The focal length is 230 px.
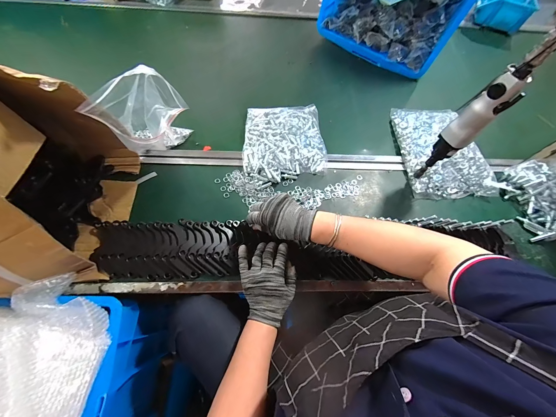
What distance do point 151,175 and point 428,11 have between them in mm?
892

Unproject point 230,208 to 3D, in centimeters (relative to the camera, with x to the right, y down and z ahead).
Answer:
(-10.7, 0.1, 52.2)

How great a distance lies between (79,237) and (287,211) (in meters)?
0.425

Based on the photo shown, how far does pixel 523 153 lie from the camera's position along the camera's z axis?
2.251ft

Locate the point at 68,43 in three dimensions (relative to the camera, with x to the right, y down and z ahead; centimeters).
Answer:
(-65.4, -51.4, 73.1)

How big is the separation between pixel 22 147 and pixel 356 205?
0.607 metres

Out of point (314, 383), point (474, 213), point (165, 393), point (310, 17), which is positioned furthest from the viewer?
point (310, 17)

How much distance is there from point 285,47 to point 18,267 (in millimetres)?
870

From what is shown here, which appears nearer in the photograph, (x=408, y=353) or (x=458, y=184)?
(x=408, y=353)

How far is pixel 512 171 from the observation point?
0.559 metres

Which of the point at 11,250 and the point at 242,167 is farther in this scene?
the point at 242,167

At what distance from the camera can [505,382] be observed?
0.171 m

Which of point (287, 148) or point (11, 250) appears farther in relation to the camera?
point (287, 148)

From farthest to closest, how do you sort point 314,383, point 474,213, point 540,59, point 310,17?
point 310,17 → point 474,213 → point 540,59 → point 314,383

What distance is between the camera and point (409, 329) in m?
0.241

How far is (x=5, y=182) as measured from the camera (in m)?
0.340

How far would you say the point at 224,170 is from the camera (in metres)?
0.562

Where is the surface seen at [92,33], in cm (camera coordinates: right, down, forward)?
(-60.5, -56.9, 76.5)

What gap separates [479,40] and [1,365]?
154.3 centimetres

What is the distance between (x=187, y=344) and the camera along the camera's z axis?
423 millimetres

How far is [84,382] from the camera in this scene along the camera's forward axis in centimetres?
33.9

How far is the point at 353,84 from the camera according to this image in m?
0.748

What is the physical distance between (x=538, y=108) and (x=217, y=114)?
4.008 feet
